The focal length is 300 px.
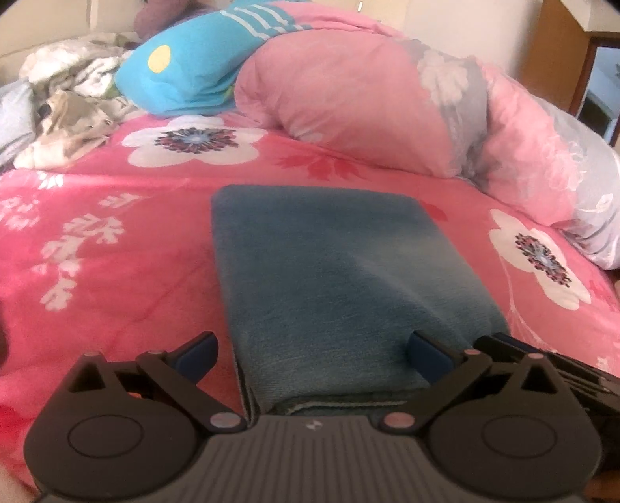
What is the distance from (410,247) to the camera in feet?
0.788

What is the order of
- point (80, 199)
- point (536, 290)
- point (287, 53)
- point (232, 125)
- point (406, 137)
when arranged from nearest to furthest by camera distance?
1. point (80, 199)
2. point (536, 290)
3. point (287, 53)
4. point (406, 137)
5. point (232, 125)

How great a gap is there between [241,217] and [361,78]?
1.142 ft

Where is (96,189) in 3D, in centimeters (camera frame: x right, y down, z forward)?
(-24.6, -7.5, 27.0)

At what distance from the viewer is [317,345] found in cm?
13.3

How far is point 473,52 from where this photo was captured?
1.736m

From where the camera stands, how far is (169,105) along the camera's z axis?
45.6 cm

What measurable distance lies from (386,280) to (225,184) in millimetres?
223

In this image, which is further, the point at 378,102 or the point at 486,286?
the point at 378,102

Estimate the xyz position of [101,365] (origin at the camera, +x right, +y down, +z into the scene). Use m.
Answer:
(-0.068, 0.036, 0.072)

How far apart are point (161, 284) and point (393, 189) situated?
352mm

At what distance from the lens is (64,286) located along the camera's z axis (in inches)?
6.42

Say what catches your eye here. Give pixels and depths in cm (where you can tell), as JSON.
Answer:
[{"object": "folded blue denim garment", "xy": [334, 280], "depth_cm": 17.4}, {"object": "wooden cabinet", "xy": [563, 56]}, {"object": "blue pillow", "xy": [200, 64], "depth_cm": 40.1}, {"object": "pink floral bedspread", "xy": [113, 272], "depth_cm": 18.8}]

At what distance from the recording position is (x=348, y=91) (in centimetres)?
40.8

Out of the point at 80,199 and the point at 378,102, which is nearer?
the point at 80,199

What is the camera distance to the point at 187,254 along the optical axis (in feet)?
0.735

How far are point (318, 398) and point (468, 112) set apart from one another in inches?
20.32

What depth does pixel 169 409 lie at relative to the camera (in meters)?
0.058
